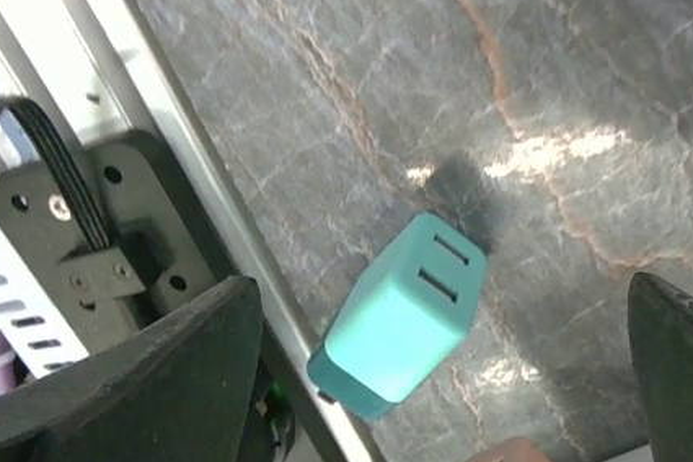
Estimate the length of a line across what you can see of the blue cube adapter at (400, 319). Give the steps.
True size ≈ 5.6 cm
Edge pixels: (330, 396), (470, 243)
Size in the image = √((470 − 330)² + (396 − 243)²) = 207 px
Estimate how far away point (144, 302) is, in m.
0.237
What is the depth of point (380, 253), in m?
0.216
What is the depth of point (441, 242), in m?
0.198
